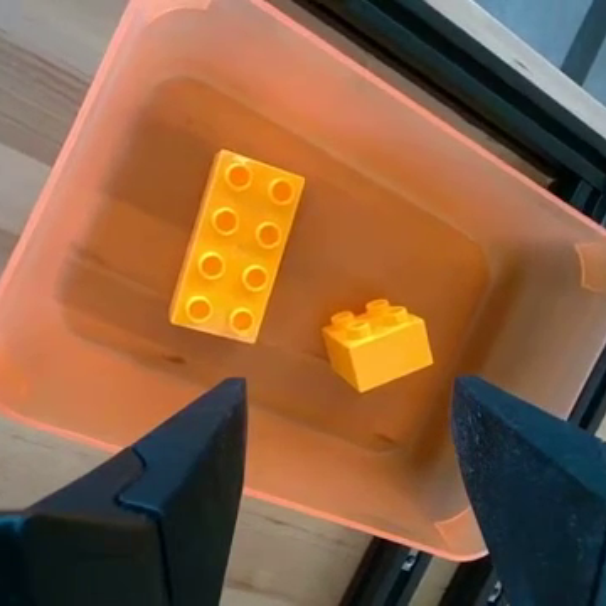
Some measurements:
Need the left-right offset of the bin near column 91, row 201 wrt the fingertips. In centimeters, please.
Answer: 8.8 left
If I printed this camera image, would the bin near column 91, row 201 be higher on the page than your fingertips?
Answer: yes
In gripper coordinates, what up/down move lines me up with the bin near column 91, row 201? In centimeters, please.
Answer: 2.1 up
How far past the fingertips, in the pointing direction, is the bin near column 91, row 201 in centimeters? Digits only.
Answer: 10.3
